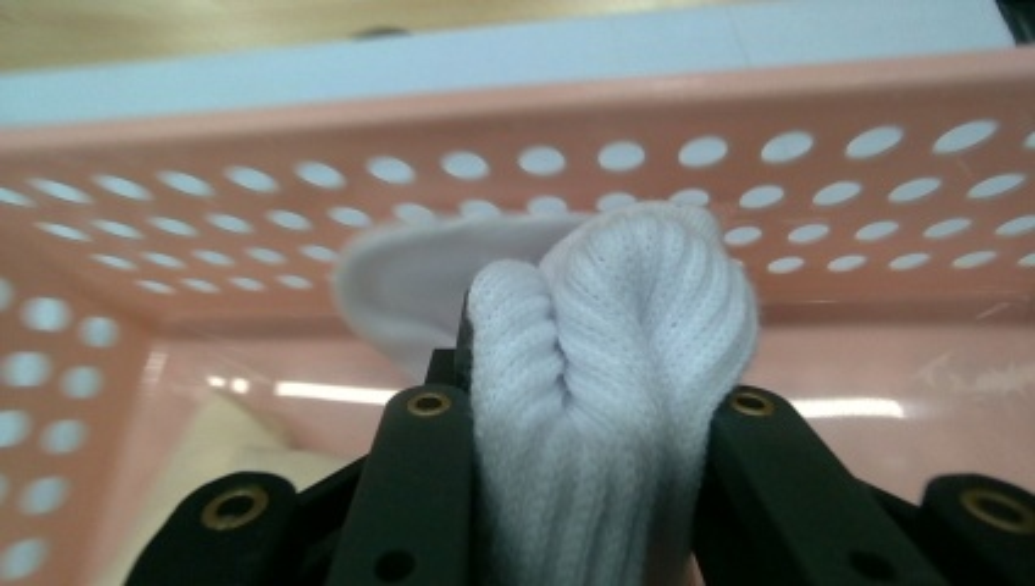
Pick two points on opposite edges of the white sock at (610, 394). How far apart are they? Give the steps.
Physical size ~ 3.7 cm
Opposite edges: (472, 399), (728, 391)
Apparent size = sqrt((728 - 472)**2 + (399 - 391)**2) = 256 px
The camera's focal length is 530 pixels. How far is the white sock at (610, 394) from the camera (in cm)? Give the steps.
Depth = focal length * physical size / apparent size = 530 * 3.7 / 256 = 7.7 cm
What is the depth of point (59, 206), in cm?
12.1
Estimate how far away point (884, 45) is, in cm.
18.9
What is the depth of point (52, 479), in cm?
14.0
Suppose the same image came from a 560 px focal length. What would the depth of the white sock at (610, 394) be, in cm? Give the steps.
Depth = focal length * physical size / apparent size = 560 * 3.7 / 256 = 8.1 cm
